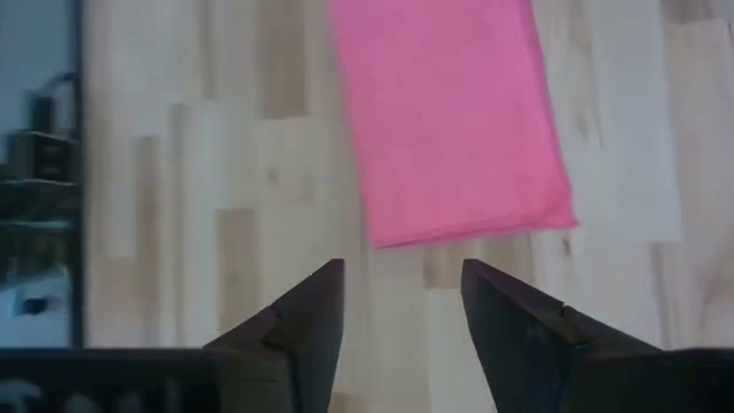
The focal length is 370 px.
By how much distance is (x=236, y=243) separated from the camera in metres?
0.319

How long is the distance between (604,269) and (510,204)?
7.6 centimetres

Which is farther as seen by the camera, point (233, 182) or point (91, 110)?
point (91, 110)

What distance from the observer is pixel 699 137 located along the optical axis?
0.814 ft

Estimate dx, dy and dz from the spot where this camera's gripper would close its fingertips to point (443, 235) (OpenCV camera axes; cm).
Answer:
(4.6, 0.1, 17.2)

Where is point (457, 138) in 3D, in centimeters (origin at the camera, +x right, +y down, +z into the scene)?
(6.8, -5.4, 28.3)

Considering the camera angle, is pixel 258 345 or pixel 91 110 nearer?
pixel 258 345

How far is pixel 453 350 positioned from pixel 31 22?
51.9 centimetres

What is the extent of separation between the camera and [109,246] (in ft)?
1.139

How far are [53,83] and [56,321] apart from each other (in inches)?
9.01

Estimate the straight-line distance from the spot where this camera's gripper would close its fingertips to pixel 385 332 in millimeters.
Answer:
193

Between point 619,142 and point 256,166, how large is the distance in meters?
0.279

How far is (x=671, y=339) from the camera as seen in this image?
0.803ft

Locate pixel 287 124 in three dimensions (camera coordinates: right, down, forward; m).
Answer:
(-0.068, -0.072, 0.315)

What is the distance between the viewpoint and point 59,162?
333 mm

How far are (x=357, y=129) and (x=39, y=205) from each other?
297mm

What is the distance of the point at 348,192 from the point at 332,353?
0.718ft

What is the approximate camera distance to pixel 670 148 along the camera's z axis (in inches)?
9.90

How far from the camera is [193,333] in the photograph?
0.322 metres

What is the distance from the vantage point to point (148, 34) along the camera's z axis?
1.156 ft

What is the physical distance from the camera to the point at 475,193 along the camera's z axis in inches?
10.95

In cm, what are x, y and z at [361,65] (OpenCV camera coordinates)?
(-0.5, -11.7, 30.4)

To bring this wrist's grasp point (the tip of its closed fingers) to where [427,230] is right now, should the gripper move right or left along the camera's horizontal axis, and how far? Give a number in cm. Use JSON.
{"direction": "right", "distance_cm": 3.4}

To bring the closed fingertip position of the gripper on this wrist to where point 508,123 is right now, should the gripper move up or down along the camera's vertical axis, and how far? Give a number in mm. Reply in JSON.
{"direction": "up", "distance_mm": 82}

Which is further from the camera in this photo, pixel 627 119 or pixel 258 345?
pixel 627 119

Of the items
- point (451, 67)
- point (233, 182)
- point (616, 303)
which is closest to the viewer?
point (616, 303)

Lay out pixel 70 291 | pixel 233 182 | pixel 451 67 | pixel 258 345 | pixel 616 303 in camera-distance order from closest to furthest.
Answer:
pixel 258 345, pixel 616 303, pixel 451 67, pixel 233 182, pixel 70 291
